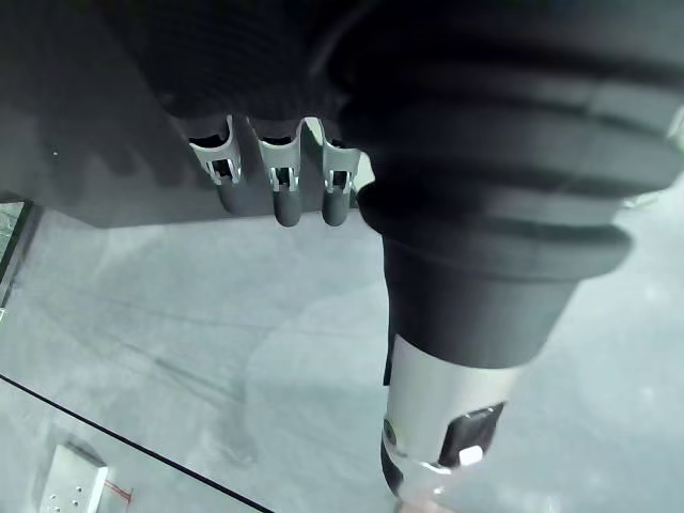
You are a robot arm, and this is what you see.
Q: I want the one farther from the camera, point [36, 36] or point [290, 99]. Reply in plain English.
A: In terms of distance to the camera, between point [36, 36] and point [290, 99] the larger belongs to point [36, 36].
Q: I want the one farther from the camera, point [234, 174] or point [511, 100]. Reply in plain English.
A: In terms of distance to the camera, between point [234, 174] and point [511, 100] the larger belongs to point [234, 174].
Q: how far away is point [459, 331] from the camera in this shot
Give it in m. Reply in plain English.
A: Relative to the camera, point [459, 331] sits at a depth of 0.054 m.
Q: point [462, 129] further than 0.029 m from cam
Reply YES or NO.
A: YES
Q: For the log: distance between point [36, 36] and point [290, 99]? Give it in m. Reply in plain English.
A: Straight-line distance, point [36, 36] to point [290, 99]: 0.101 m.
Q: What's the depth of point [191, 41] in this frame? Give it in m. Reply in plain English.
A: The distance between the lens and point [191, 41] is 0.057 m.
